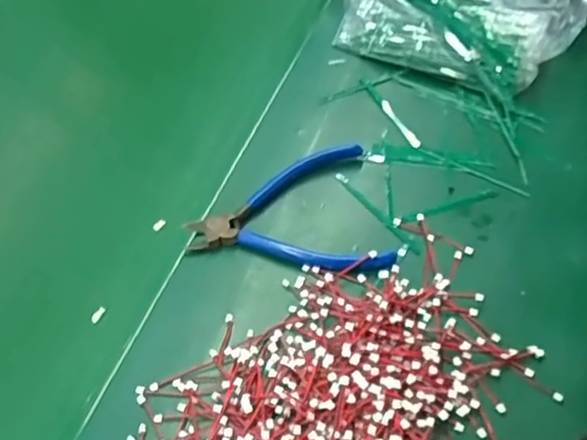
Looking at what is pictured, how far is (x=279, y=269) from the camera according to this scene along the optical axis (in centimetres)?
44.1

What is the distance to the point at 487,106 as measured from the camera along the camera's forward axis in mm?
521

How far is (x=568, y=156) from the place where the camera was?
487 mm

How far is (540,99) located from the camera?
20.67 inches

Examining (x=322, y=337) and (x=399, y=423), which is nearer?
(x=399, y=423)

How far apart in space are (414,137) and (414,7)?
12.2 cm

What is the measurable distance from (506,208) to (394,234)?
85 millimetres

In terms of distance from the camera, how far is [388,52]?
21.59 inches

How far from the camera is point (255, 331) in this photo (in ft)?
1.360

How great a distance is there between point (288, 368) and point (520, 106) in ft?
0.947

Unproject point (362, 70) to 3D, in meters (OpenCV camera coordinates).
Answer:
(0.060, -0.131, 0.562)

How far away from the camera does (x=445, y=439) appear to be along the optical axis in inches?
14.55

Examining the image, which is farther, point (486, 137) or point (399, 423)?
point (486, 137)

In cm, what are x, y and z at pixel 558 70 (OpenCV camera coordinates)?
(22.4, -12.7, 54.6)

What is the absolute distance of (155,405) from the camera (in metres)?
0.386

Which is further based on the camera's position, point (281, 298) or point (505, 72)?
point (505, 72)

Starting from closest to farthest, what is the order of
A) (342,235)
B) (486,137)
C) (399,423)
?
(399,423) → (342,235) → (486,137)

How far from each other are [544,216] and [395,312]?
0.142m

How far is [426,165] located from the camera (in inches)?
19.32

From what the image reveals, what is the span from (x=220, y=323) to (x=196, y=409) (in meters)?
0.061

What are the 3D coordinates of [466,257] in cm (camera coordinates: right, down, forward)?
(11.9, 2.6, 44.2)

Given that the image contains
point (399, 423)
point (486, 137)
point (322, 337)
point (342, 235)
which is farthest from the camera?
point (486, 137)

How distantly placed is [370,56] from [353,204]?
0.157m
